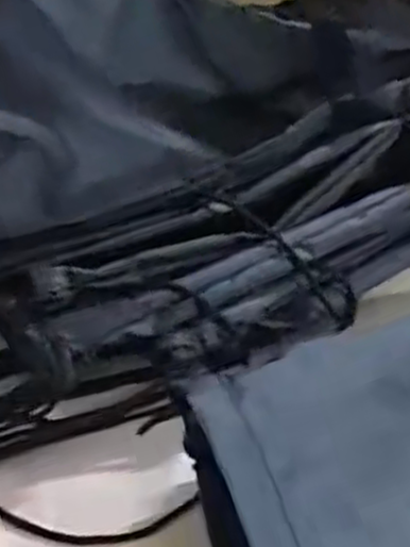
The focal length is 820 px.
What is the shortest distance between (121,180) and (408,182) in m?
0.19

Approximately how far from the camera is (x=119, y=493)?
446mm

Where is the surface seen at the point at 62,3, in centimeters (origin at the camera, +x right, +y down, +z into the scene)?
(-11.1, -20.8, 62.7)

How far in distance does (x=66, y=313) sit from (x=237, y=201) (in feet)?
0.45

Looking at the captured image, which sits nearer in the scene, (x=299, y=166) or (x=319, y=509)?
(x=319, y=509)

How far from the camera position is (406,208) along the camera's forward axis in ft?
1.83

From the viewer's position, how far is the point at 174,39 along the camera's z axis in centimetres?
65.0

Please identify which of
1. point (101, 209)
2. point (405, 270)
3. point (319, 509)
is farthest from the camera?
point (405, 270)

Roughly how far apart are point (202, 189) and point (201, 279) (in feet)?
0.24

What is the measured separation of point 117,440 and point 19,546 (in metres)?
0.08

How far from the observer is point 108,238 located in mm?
516

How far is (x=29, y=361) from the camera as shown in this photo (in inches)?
18.15

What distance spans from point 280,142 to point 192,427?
0.21m

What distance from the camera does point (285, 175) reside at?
550mm

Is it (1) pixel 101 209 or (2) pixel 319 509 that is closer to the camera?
(2) pixel 319 509

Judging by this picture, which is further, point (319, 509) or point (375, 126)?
point (375, 126)

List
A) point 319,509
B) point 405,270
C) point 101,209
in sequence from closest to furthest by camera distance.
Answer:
point 319,509
point 101,209
point 405,270

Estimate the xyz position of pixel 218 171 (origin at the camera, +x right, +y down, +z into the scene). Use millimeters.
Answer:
(8, -67, 544)

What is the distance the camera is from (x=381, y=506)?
1.309 feet

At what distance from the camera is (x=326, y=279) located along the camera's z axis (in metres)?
0.53

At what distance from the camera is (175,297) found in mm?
479

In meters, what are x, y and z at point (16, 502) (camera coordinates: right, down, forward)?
(-0.099, 0.120, 0.429)

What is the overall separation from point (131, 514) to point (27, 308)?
132 millimetres
